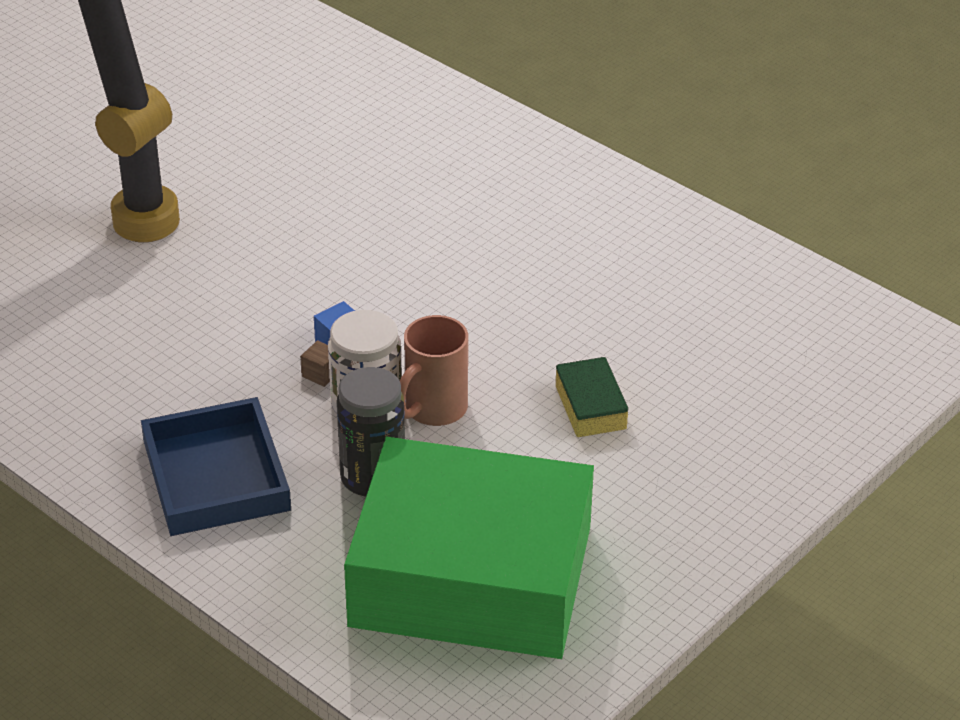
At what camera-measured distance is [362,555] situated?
2027 mm

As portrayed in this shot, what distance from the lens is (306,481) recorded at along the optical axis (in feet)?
7.31

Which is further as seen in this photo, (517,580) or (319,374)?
(319,374)

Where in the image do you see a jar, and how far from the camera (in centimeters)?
(367,423), 213.6 centimeters

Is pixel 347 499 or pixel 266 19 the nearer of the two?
pixel 347 499

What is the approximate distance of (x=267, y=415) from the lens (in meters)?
2.30

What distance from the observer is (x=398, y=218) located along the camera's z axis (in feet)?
8.42

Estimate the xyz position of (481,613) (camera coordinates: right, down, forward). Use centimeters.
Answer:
(0.1, 24.0, 202.6)

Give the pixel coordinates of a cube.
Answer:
(316, 364)

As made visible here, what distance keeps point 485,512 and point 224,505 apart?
0.28 meters

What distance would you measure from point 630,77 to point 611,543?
1.88 m

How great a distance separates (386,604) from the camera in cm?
204.4

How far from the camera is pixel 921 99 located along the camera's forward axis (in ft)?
12.65

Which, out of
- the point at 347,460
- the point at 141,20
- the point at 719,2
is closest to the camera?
the point at 347,460

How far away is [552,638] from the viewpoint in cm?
203.0

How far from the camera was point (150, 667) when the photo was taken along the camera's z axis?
2.85 m

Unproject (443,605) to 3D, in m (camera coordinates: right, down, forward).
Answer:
(-0.035, 0.233, 2.029)

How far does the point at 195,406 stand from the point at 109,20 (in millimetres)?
440

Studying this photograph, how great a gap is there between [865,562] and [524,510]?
1059 mm
